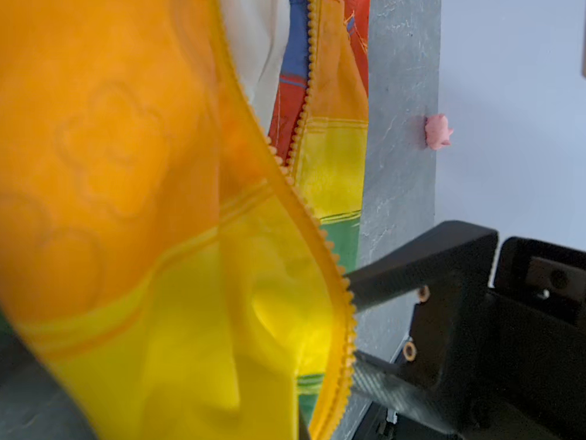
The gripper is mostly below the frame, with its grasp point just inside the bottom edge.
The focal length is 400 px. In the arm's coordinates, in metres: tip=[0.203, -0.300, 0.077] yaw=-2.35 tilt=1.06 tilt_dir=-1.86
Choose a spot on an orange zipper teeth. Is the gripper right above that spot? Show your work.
Orange zipper teeth: at (344, 324)
Spot straight below the gripper: (95, 368)
Gap right in the picture ≈ 0.017 m
Gap up in the picture ≈ 0.021 m
Picture right, in the arm's axes = (cos(yaw), sin(yaw)) = (cos(-2.35), sin(-2.35)) = (-0.703, -0.711)
Picture up, in the arm's axes = (-sin(yaw), cos(yaw)) = (0.711, -0.703)
Move = gap right × picture right + gap up × picture up = 0.017 × (-0.703, -0.711) + 0.021 × (0.711, -0.703) = (0.003, -0.027) m
Goal = tip + move = (0.203, -0.300) + (0.003, -0.027) = (0.206, -0.327) m
Length of the move = √(0.003² + (-0.027)²) = 0.027 m
Lined up (within 0.02 m)? 0.027 ≥ 0.02, so no
